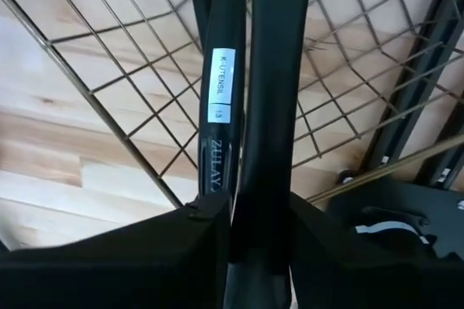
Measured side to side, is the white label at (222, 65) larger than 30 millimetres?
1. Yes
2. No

2

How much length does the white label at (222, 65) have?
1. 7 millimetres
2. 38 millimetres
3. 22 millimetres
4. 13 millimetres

2

